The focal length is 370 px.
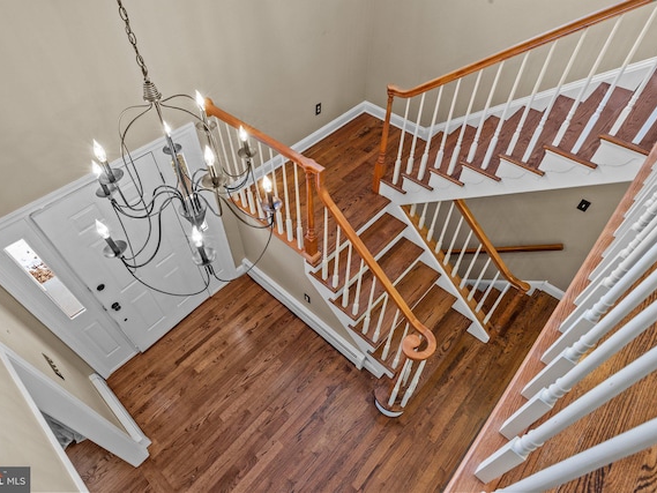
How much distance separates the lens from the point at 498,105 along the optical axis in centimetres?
357

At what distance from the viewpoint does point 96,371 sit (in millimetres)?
3503

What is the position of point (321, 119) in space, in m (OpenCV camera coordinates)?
(-0.08, -1.52, 4.39)

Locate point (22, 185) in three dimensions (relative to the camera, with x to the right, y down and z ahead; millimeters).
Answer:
(-2050, -410, 2409)

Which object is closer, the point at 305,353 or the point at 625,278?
the point at 625,278

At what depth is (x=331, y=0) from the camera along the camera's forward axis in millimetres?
3574

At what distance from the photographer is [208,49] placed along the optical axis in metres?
2.91

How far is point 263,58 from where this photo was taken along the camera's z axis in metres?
3.34

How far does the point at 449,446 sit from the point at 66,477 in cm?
278

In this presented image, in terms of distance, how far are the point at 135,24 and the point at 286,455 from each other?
351 centimetres

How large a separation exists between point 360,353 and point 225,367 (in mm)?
1375

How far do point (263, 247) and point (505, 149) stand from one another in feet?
7.93

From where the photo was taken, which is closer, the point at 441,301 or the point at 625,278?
the point at 625,278

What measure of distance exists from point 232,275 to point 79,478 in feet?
8.90

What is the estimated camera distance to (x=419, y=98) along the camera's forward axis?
13.6 feet

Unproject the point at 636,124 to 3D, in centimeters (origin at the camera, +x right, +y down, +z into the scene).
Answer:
(203, -80, 246)

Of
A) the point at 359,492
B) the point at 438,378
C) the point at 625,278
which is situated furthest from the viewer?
the point at 438,378

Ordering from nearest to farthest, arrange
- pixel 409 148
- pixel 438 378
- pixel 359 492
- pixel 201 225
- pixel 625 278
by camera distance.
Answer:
pixel 625 278 → pixel 201 225 → pixel 359 492 → pixel 438 378 → pixel 409 148

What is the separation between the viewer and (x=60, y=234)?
8.95 feet

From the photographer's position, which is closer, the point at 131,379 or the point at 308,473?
the point at 308,473

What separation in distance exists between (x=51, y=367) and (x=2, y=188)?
4.08 feet

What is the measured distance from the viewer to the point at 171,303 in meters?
3.90

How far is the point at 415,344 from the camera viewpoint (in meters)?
2.53
